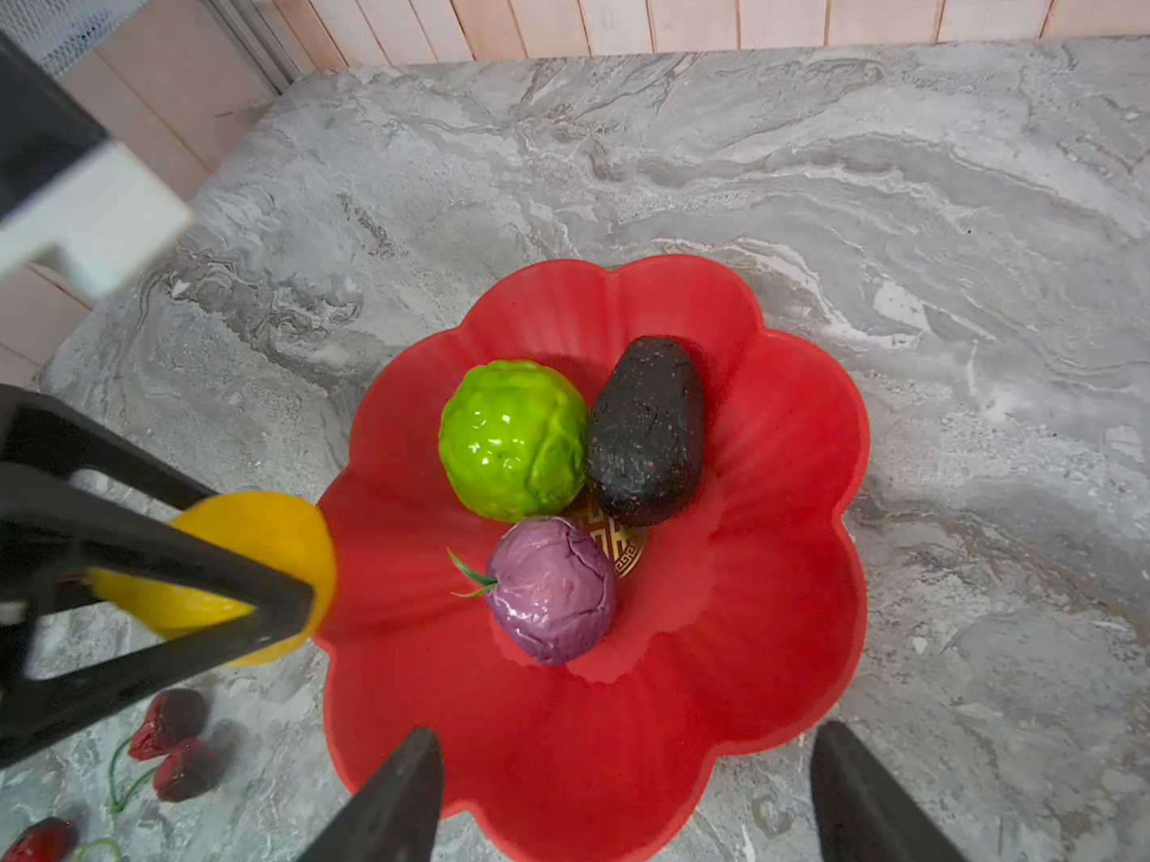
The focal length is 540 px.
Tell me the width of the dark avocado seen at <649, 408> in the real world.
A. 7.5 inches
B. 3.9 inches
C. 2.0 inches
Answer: C
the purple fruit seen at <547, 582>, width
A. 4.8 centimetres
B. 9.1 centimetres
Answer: A
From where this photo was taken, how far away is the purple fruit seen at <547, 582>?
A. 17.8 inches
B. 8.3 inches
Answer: B
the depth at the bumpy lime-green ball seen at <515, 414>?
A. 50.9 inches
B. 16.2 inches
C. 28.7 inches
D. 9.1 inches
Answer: D
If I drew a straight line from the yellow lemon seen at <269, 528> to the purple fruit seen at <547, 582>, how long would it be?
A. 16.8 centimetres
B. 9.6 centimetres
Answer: B
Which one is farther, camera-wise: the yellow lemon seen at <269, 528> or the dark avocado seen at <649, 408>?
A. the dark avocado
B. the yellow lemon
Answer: A
